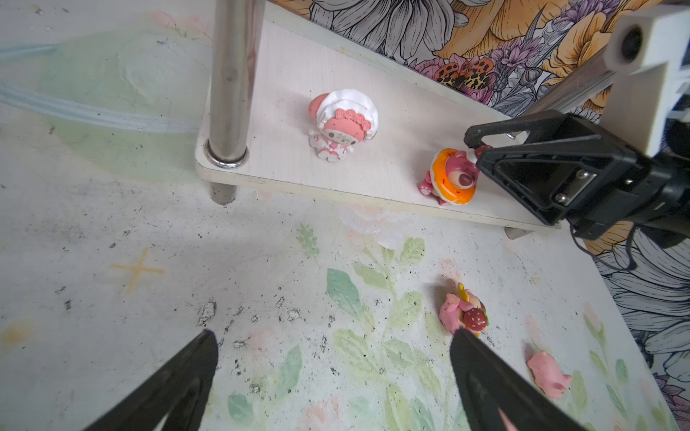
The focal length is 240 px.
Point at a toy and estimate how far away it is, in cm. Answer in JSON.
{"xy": [343, 111], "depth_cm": 17.9}
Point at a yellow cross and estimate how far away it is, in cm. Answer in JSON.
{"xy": [137, 268], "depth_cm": 18.4}
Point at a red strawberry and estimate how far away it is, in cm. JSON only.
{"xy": [475, 320], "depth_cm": 24.9}
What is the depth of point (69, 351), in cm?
15.2
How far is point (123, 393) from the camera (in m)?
0.155
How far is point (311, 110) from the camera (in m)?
0.190
